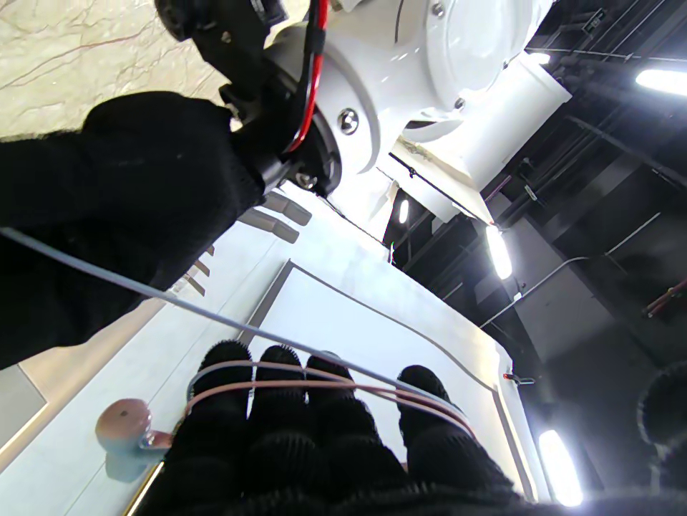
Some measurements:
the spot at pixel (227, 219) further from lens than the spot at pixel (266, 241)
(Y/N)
N
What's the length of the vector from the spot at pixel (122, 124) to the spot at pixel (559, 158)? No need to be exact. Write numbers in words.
five hundred thirty-six centimetres
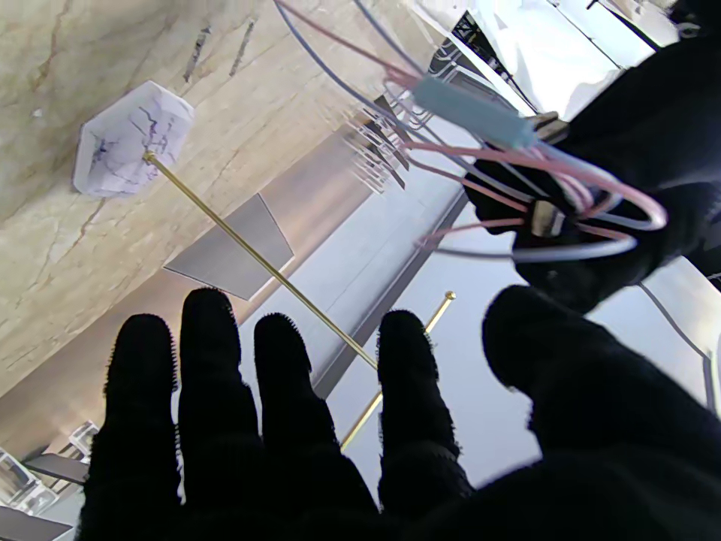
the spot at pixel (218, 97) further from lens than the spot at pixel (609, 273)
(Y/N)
Y
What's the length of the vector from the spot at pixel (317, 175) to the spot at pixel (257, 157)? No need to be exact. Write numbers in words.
twenty-eight centimetres
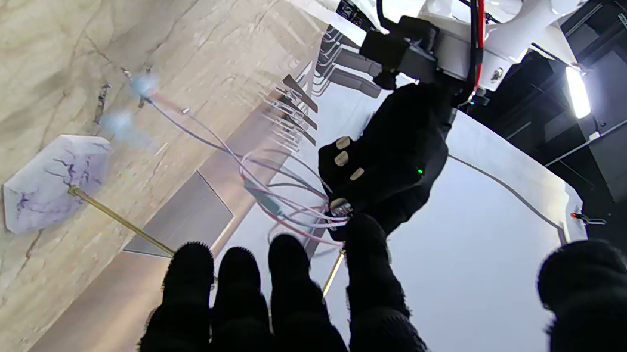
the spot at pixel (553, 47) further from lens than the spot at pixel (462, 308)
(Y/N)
Y
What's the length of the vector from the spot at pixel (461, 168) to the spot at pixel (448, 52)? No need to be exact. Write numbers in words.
one hundred five centimetres
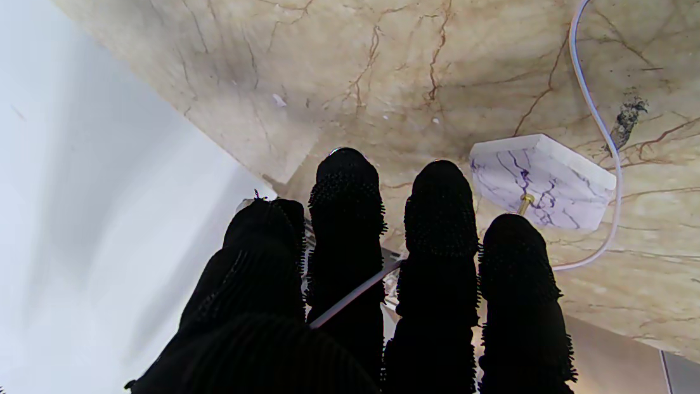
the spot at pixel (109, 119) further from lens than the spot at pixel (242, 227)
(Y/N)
Y
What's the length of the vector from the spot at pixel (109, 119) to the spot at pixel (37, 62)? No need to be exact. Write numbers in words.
twenty-seven centimetres
